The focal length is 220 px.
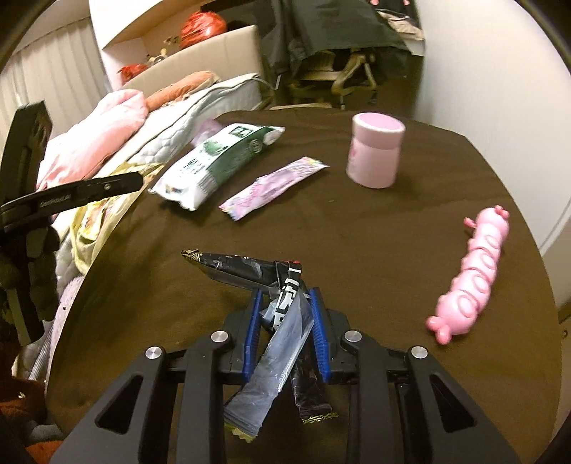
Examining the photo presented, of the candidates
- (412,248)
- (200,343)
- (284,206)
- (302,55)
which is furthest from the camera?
(302,55)

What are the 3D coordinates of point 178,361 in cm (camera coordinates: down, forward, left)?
(4.5, 6.5, 3.9)

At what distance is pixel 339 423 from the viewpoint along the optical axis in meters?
0.090

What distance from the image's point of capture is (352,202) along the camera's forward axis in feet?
0.653

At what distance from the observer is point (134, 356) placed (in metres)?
0.121

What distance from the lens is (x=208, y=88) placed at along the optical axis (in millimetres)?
941

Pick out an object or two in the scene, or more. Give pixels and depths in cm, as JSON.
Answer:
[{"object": "brown-covered bench", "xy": [357, 250], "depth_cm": 16.5}, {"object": "crumpled black foil wrapper", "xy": [278, 314], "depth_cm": 10.1}]

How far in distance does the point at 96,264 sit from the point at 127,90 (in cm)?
124.4

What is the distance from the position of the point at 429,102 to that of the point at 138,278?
1393 millimetres

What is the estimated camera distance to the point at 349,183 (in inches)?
8.56

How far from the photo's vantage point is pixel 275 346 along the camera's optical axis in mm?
87

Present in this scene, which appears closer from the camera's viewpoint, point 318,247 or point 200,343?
point 200,343

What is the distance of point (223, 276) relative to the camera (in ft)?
0.401

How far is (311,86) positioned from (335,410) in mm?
1276

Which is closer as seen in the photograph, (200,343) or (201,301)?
(200,343)

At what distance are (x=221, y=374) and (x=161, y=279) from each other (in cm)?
13.1

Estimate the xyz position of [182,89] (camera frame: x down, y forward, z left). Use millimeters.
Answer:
(-795, 869, 544)

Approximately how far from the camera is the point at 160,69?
40.19 inches
